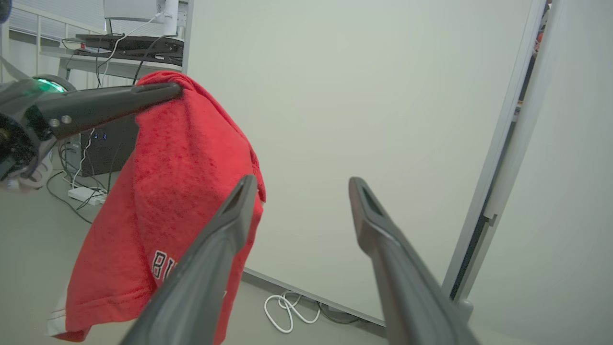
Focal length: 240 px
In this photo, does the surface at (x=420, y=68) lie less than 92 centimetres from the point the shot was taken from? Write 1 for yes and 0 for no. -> 1
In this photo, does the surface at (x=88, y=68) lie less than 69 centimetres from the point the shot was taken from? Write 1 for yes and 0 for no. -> 0
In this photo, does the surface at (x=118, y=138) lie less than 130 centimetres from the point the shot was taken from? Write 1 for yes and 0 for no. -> 0
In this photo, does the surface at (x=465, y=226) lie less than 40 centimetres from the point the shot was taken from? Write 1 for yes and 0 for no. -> 0
